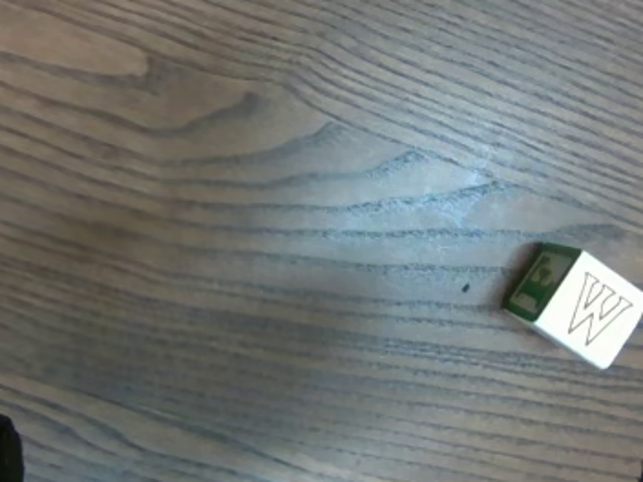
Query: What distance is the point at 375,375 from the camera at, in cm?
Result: Approximately 22.2 centimeters.
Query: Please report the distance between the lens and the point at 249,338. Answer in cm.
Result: Estimated at 21.6 centimeters.
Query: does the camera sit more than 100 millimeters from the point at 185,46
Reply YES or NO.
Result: YES.
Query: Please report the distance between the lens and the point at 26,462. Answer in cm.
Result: 21.1 centimeters, roughly.
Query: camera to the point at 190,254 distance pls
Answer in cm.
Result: 21.3 centimeters, roughly.
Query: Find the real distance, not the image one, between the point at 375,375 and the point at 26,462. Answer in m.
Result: They're about 0.130 meters apart.
